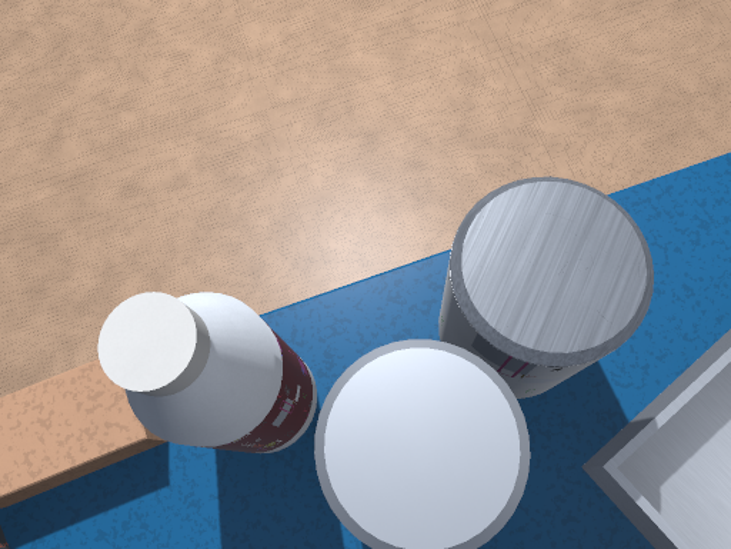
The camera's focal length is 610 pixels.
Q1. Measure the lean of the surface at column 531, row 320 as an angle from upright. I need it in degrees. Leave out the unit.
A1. 90

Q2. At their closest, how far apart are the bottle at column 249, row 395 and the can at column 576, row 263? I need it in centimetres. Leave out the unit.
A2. 7.0

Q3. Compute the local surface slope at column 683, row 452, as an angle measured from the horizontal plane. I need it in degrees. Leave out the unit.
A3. 0

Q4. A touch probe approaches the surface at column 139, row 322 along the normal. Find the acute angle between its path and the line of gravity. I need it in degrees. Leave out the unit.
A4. 0

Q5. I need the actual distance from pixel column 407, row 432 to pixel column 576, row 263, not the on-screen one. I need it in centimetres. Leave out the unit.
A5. 8.6

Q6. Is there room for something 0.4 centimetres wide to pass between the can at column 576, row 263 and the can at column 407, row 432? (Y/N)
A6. Y.

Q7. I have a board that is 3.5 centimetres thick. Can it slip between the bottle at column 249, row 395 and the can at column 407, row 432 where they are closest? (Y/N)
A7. N.

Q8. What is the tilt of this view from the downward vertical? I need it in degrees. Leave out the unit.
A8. 18

